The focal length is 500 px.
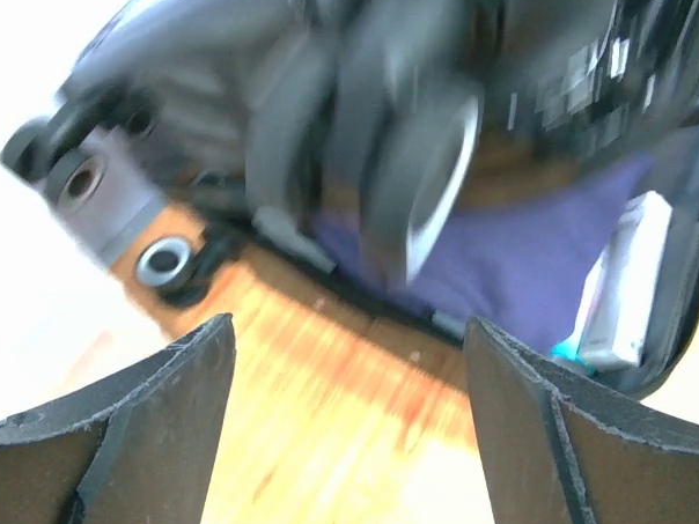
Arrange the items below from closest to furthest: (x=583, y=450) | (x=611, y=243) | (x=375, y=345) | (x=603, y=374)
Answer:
(x=583, y=450), (x=603, y=374), (x=611, y=243), (x=375, y=345)

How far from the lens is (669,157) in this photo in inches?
17.19

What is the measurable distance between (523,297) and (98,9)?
40.6 cm

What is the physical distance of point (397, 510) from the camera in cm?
38.3

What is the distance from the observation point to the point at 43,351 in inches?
12.17

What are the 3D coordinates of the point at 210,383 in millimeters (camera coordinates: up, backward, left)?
(-30, -122, 34)

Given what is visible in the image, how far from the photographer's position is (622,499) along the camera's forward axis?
0.063m

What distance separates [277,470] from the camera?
15.88 inches

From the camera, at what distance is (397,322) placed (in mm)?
350

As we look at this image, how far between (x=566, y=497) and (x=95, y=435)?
0.071m

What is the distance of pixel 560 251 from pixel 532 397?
0.302 m

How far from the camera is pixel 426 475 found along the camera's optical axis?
395 millimetres

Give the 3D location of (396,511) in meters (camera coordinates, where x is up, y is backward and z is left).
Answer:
(-0.193, -0.383, -0.036)

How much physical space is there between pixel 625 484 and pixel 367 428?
37.2cm

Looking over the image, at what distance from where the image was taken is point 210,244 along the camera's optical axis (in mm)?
468

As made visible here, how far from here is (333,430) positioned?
1.368 ft

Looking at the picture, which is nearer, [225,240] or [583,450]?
[583,450]

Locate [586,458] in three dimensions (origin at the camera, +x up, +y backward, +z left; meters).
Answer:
(-0.029, -0.072, -0.034)

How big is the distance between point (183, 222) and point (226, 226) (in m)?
0.164

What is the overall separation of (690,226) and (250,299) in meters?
0.378

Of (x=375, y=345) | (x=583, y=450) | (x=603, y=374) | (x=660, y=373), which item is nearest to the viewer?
(x=583, y=450)

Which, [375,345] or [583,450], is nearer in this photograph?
[583,450]
